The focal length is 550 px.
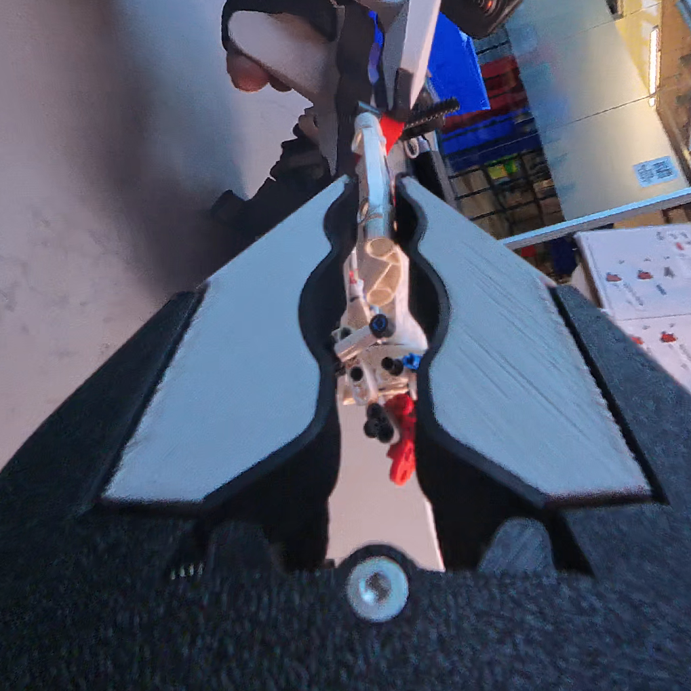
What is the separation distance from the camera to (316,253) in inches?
4.08

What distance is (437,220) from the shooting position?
11.1 cm

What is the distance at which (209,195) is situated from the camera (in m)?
0.255

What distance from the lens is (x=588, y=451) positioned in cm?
7.1

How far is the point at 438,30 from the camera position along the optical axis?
61.4 centimetres

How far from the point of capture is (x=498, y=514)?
0.072 meters

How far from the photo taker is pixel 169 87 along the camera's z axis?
24.1 centimetres

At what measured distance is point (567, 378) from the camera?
3.12 inches

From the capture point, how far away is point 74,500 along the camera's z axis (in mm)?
70
